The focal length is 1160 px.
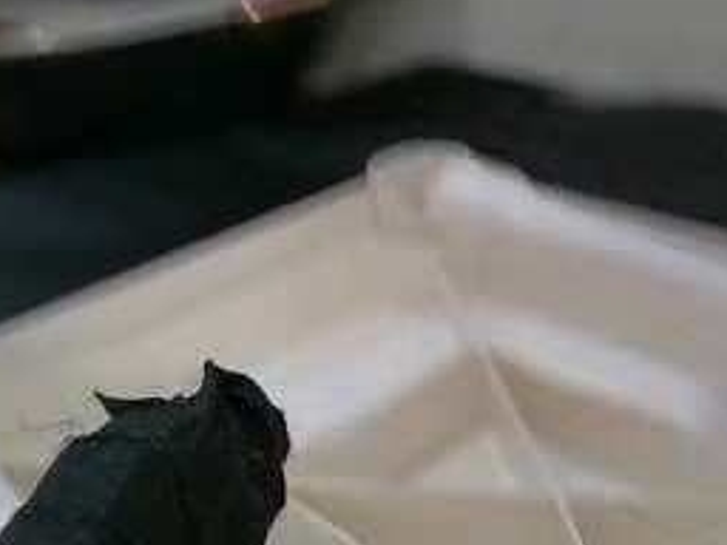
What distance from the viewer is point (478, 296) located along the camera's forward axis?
0.455m

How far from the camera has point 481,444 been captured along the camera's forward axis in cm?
37.1

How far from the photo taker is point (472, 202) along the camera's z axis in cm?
46.3

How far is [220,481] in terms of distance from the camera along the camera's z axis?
9.3cm

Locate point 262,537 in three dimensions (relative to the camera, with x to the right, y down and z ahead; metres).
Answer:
(-0.008, 0.023, 0.102)

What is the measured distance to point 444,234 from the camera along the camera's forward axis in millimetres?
462

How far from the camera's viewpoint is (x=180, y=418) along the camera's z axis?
0.094 m

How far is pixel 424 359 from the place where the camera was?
42.2cm

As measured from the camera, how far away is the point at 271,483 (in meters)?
0.105

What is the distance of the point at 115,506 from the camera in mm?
79
